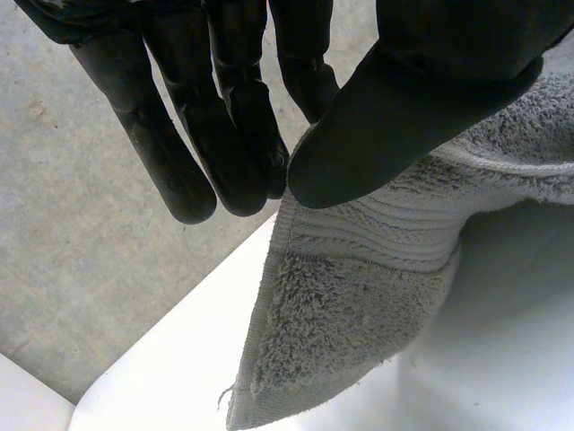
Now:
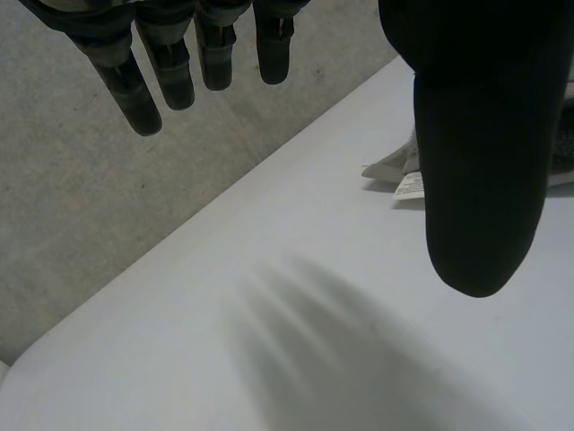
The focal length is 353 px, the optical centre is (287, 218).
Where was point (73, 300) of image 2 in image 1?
[127, 340]
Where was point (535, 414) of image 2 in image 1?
out of view
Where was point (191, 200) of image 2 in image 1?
[228, 239]
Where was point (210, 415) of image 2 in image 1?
out of view
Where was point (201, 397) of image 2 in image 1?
out of view
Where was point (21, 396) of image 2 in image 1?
out of view
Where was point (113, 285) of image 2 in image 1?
[162, 324]
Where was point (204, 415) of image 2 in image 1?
out of view
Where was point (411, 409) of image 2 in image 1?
out of view
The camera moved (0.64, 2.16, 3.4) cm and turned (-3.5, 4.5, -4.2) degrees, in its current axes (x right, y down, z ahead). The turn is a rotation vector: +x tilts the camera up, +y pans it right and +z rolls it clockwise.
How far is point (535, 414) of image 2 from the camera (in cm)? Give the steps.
Same point in image 1: out of view, so can't triangulate
Depth ≈ 13.4 cm
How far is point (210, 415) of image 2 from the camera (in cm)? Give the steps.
Same point in image 1: out of view, so can't triangulate
Depth ≈ 22.7 cm
